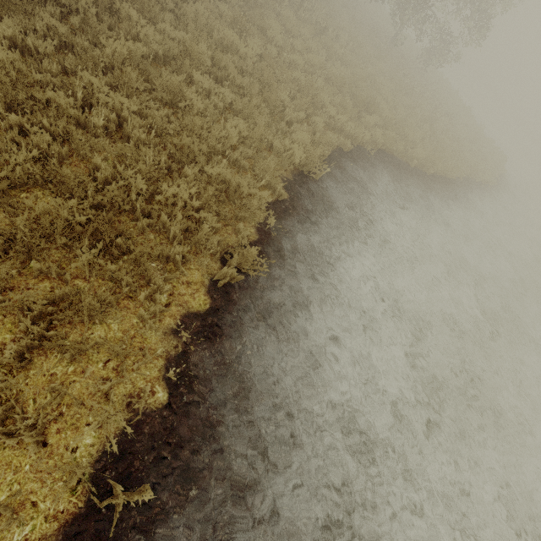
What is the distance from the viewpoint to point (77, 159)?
4.34 metres

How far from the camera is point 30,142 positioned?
3.76m

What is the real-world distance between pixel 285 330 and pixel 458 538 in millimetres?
4708

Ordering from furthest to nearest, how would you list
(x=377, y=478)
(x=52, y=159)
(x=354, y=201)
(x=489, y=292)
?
(x=489, y=292) > (x=354, y=201) > (x=377, y=478) > (x=52, y=159)

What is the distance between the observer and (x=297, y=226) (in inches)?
249

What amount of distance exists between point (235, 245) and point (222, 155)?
2532 mm

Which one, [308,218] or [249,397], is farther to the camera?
[308,218]

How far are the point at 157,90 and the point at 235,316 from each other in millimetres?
5055

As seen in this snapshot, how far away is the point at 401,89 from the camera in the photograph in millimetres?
15789

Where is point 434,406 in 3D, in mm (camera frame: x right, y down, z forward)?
(3600, 2986, 5953)

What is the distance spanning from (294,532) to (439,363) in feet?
17.0

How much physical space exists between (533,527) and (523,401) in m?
3.22

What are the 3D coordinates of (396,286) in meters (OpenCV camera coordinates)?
(3.39, 0.45, 7.31)

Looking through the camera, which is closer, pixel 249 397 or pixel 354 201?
pixel 249 397

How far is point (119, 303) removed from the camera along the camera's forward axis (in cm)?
366

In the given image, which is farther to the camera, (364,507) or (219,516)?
(364,507)

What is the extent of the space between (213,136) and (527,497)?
10.4m

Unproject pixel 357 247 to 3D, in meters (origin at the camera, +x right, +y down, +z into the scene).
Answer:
(2.34, -0.62, 7.24)

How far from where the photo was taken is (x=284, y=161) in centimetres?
688

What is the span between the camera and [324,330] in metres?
5.34

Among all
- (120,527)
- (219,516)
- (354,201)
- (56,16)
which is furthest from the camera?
(354,201)

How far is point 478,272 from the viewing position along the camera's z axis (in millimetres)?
10508

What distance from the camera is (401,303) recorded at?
7.11 meters
